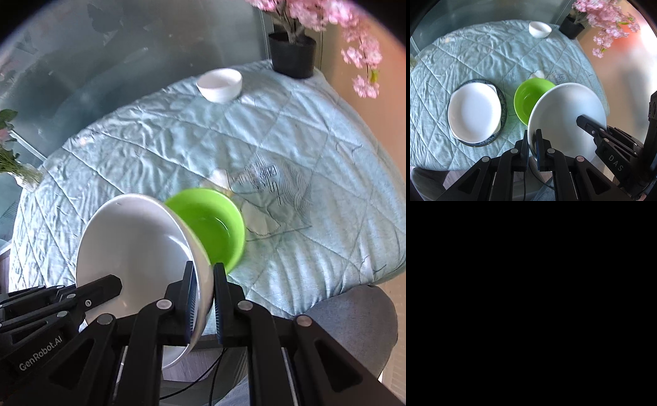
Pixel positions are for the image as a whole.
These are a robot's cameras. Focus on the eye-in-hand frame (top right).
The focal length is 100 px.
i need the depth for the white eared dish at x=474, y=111 Roughly 21 centimetres from the viewpoint.
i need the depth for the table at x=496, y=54 Roughly 28 centimetres from the viewpoint.
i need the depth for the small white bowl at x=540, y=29 Roughly 33 centimetres from the viewpoint.
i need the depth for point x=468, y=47 Roughly 25 centimetres from the viewpoint.
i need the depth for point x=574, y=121 Roughly 14 centimetres from the viewpoint.
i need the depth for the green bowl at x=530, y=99 Roughly 26 centimetres from the viewpoint.
